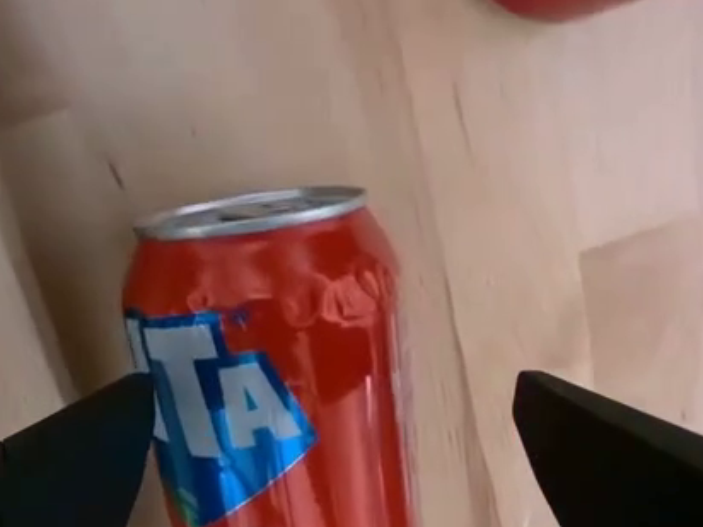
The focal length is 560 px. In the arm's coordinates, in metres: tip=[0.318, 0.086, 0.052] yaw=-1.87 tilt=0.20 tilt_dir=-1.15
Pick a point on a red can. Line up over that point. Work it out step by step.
Red can: at (261, 292)
Going straight down, the gripper lands at: (342, 392)
Gap right in the picture ≈ -0.016 m
Gap up in the picture ≈ 0.021 m
Picture right, in the arm's axes = (cos(yaw), sin(yaw)) = (cos(-1.87), sin(-1.87)) = (-0.295, -0.956)
Picture up, in the arm's axes = (-sin(yaw), cos(yaw)) = (0.956, -0.295)
Move = gap right × picture right + gap up × picture up = -0.016 × (-0.295, -0.956) + 0.021 × (0.956, -0.295) = (0.025, 0.009) m
Goal = tip + move = (0.318, 0.086) + (0.025, 0.009) = (0.343, 0.095) m
Length of the move = √(0.025² + 0.009²) = 0.027 m
Lined up already (within 0.02 m)? 0.027 ≥ 0.02, so no
